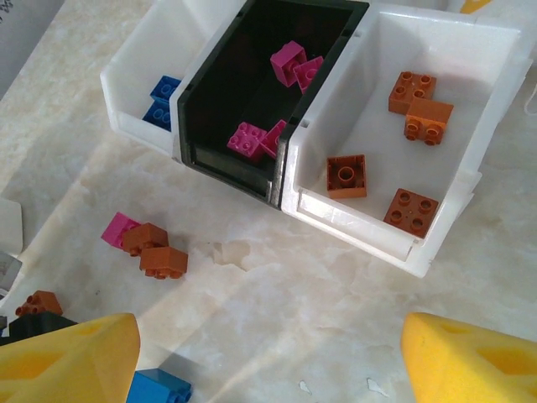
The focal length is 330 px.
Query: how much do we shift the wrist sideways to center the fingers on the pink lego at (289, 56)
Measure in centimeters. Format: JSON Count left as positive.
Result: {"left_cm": -2.2}
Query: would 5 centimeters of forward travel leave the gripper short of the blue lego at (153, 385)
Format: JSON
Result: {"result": true}
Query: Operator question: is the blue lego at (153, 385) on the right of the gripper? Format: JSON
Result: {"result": false}
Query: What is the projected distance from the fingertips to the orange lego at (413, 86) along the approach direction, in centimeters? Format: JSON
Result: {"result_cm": 24.0}
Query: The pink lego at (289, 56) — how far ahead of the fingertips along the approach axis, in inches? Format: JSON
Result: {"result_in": 11.8}
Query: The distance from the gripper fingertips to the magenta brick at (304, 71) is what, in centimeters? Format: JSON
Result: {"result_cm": 29.9}
